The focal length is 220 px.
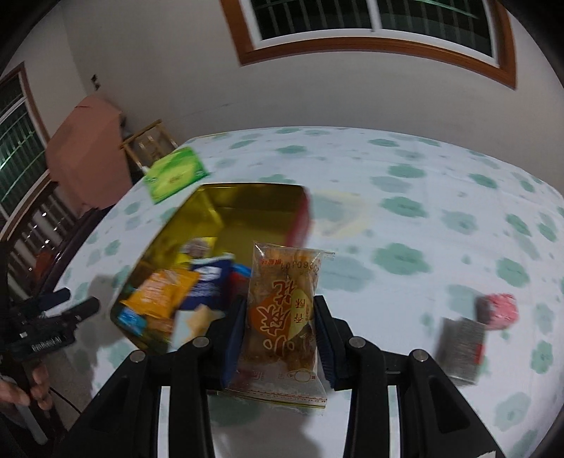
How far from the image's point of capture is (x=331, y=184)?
320 mm

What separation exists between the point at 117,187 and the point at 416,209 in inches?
90.59

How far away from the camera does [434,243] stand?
0.697 ft

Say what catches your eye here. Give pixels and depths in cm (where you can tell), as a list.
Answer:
- pink packet (500, 311)
- orange label (269, 316): 10.2 cm
- gold tin (246, 197): 29.6 cm
- grey packet (459, 345)

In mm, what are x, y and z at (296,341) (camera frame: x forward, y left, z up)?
(94, -9, -46)

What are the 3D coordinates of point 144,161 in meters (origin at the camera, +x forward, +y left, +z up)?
(1.486, 1.132, 0.693)

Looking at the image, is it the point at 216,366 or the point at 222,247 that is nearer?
the point at 216,366

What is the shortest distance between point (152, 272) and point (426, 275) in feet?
1.081

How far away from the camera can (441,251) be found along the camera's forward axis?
20.3 cm

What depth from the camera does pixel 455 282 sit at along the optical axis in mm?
175

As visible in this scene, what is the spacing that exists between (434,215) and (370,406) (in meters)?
0.282

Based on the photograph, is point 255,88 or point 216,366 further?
point 255,88

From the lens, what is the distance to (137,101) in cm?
132.5

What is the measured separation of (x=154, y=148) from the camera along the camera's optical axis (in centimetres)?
141.4

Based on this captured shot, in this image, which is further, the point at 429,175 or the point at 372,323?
the point at 429,175

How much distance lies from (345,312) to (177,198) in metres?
0.375

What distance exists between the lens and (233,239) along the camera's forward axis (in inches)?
11.25

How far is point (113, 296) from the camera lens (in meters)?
0.267
